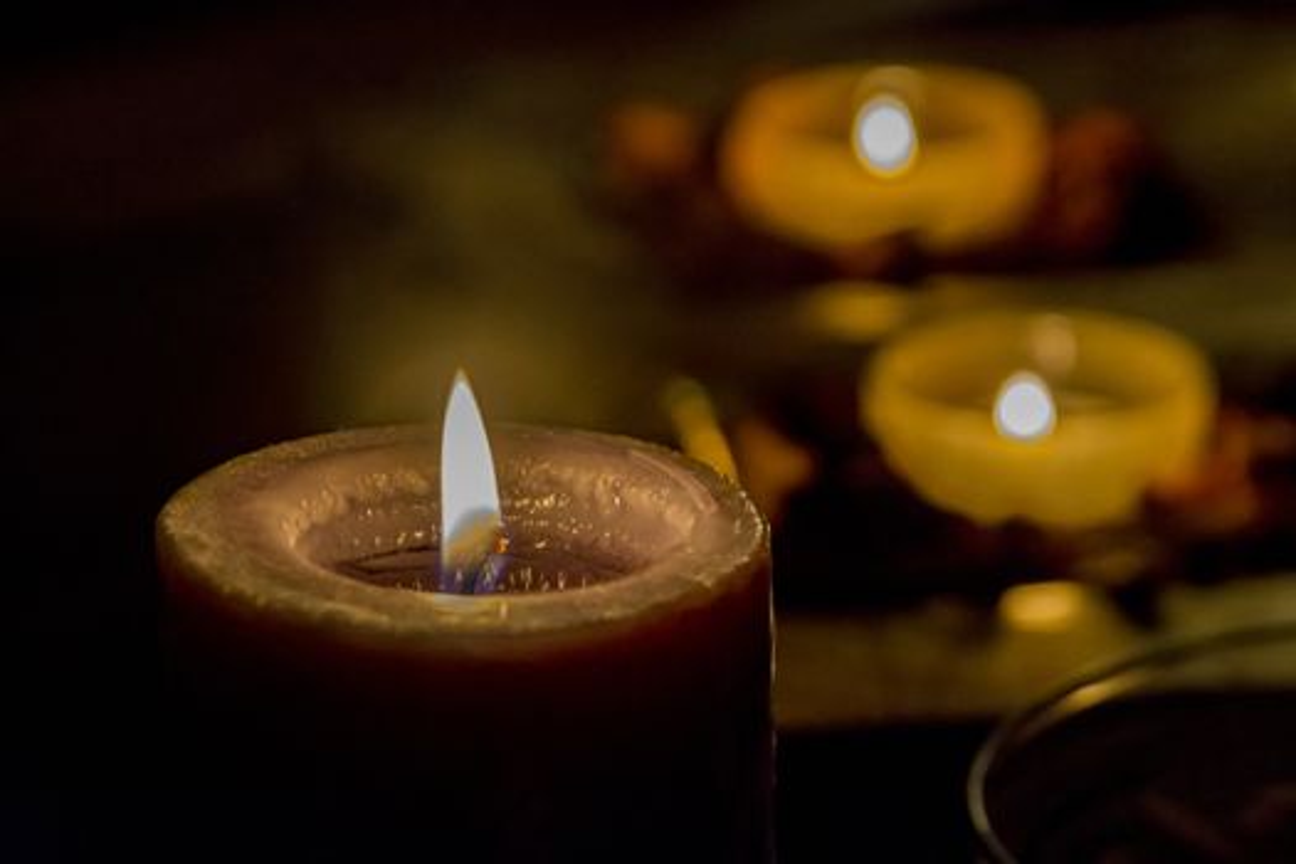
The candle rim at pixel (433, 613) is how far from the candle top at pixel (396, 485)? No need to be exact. 43 millimeters.
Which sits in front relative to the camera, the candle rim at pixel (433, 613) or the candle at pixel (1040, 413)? The candle rim.
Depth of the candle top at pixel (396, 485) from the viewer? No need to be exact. 408 millimeters.
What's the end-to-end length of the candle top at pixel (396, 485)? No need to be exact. 69 millimeters.
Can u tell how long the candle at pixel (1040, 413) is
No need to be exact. 76 millimeters.
